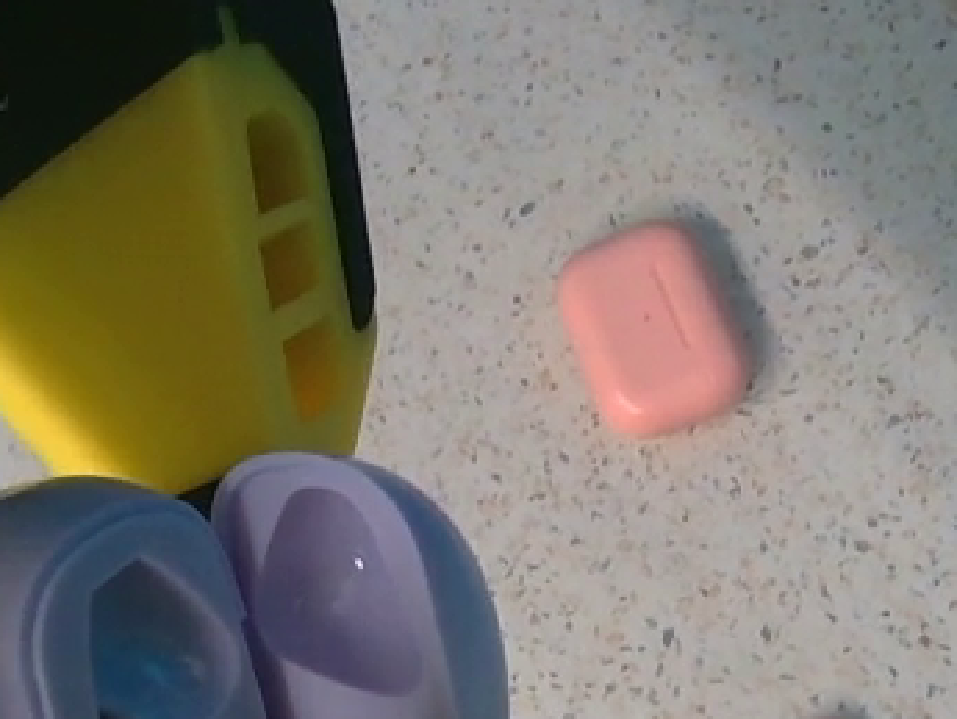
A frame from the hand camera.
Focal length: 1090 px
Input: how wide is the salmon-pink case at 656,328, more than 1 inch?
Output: Yes
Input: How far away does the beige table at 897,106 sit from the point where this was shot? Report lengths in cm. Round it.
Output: 32 centimetres
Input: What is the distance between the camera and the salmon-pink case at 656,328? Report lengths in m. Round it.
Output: 0.30 metres
